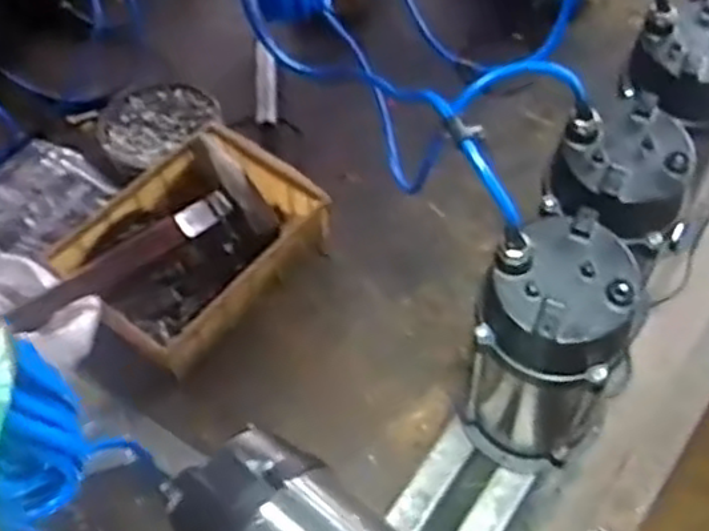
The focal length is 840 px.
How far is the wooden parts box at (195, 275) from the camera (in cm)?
87.0
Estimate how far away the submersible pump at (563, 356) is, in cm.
72.6
